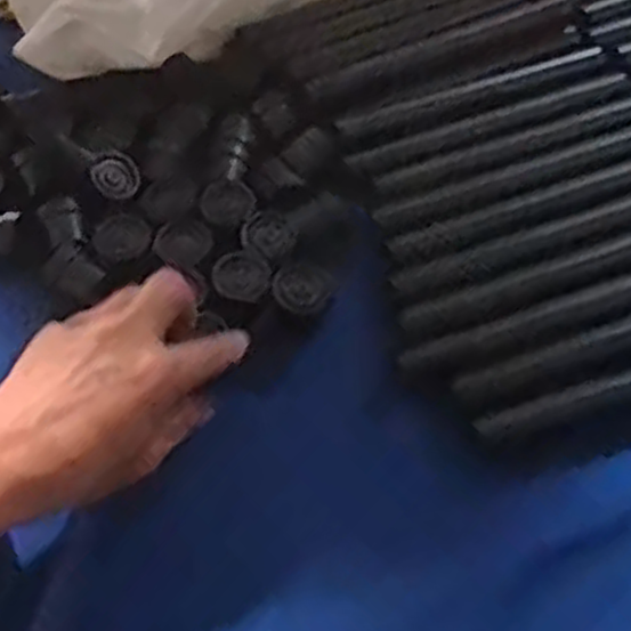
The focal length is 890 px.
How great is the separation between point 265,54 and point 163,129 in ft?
0.332

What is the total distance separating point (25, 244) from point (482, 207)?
29.6 cm

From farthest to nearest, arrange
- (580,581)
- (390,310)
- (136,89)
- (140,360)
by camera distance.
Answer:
(136,89) > (390,310) > (580,581) > (140,360)

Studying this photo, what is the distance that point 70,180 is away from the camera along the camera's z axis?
56.9 centimetres

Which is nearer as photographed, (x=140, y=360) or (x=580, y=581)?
(x=140, y=360)

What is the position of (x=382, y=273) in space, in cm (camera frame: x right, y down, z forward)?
(3.9, -2.8, 56.2)

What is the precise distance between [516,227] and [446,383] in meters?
0.127

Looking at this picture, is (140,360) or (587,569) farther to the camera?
(587,569)

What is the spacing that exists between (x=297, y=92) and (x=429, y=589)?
1.095 feet

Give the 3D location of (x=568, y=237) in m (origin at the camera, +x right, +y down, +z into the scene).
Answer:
(0.156, -0.051, 0.588)

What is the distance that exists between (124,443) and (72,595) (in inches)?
3.44

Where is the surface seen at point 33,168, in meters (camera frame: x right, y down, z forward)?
(-0.189, -0.098, 0.574)

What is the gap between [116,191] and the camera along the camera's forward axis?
568mm

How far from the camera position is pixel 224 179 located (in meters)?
0.585

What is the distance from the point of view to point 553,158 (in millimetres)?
624

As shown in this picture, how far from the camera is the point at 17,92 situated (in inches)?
24.27

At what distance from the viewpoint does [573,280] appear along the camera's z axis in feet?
1.873

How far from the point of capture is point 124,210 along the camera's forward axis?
561mm

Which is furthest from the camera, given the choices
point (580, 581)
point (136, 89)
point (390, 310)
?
point (136, 89)

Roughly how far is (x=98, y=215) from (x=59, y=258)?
0.037 m

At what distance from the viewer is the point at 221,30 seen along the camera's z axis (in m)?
0.667

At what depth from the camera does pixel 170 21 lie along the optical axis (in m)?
0.591
